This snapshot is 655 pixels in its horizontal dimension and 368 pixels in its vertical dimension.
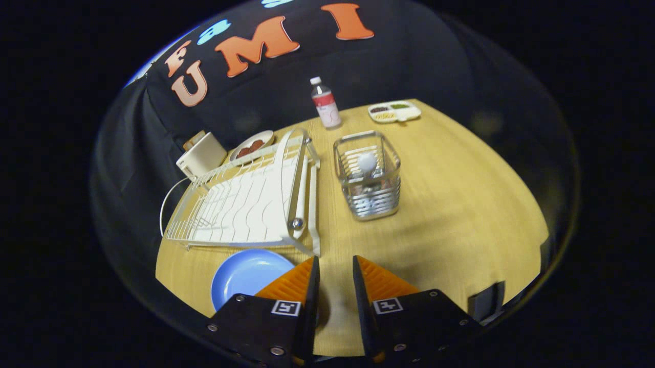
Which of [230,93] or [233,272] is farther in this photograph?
[230,93]

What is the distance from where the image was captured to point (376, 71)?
466 millimetres

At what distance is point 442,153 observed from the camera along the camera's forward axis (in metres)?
0.277

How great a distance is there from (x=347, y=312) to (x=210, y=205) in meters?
0.440

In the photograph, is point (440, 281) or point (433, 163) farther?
point (433, 163)

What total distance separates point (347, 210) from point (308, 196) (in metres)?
0.074

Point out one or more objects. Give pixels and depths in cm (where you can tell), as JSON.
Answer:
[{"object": "wire basket", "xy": [367, 179]}, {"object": "white dish rack", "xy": [240, 204], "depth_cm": 33.4}, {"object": "blue plate", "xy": [248, 276], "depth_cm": 20.3}, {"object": "wooden table", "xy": [460, 214], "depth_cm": 18.4}]

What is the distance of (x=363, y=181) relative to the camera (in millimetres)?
168

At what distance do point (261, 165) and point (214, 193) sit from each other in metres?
0.177

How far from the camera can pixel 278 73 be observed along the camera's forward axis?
472 millimetres

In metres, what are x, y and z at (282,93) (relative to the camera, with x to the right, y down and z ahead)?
(-0.200, -0.450, 0.549)

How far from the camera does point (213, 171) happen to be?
0.368 m

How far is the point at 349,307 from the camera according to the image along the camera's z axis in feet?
0.486

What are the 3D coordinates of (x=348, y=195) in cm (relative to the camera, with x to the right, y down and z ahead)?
(1.8, 0.6, 18.9)

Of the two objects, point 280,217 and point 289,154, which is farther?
point 289,154

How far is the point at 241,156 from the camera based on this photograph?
50.4 centimetres

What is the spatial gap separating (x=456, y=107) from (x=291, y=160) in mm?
794

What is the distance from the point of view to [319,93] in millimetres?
367
